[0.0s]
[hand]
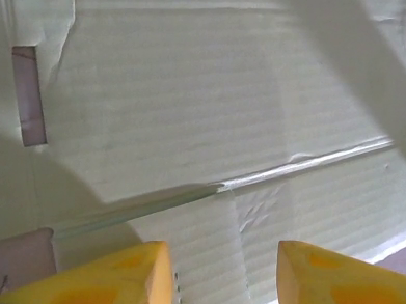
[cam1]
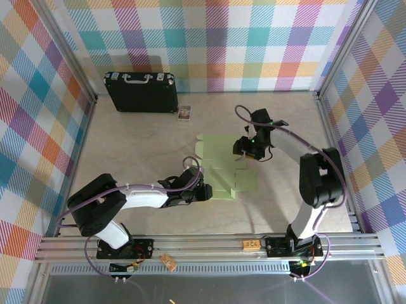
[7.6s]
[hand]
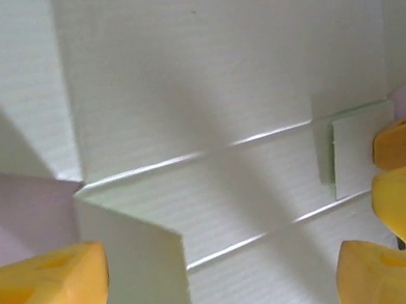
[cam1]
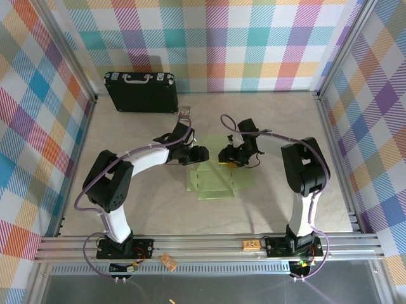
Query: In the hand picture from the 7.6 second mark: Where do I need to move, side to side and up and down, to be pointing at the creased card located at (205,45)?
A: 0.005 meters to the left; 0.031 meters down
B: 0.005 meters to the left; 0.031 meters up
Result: B
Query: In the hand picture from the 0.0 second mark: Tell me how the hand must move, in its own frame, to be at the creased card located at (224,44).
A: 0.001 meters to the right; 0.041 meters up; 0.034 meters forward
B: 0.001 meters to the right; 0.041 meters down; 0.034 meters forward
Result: A
